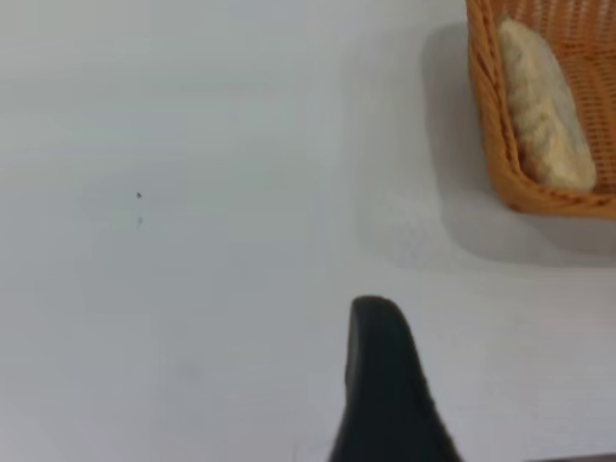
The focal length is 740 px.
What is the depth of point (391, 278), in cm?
51.1
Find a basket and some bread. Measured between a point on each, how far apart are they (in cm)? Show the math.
Basket: pixel (486, 127), depth ≈ 48.7 cm
Bread: pixel (543, 110), depth ≈ 48.0 cm
Difference in the image plane ≈ 3.5 cm
Depth difference = 48.7 - 48.0 = 0.7 cm
Distance = sqrt(difference in the image plane^2 + depth difference^2) = sqrt(3.5^2 + 0.7^2) = 3.6 cm
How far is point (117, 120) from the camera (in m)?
0.573
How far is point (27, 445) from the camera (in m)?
0.470
